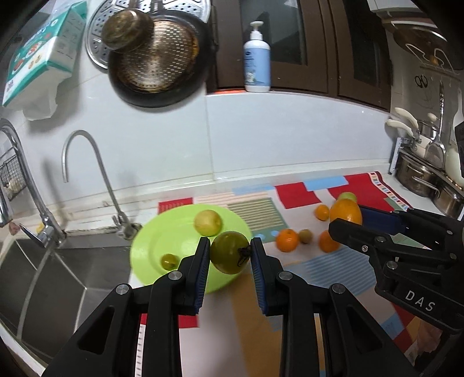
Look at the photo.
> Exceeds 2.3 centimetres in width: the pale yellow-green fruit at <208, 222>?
Yes
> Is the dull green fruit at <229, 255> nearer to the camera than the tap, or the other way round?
The dull green fruit
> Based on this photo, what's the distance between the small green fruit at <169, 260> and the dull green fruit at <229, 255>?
18.7 centimetres
